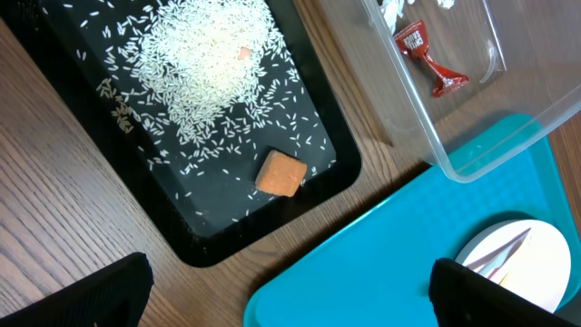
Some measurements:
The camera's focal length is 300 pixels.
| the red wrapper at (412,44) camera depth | 280 mm. |
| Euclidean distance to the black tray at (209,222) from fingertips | 215 mm. |
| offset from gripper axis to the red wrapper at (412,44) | Right 116 mm, then up 52 mm. |
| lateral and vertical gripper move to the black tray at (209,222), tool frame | Left 81 mm, then down 109 mm. |
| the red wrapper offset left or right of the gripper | Right 116 mm. |
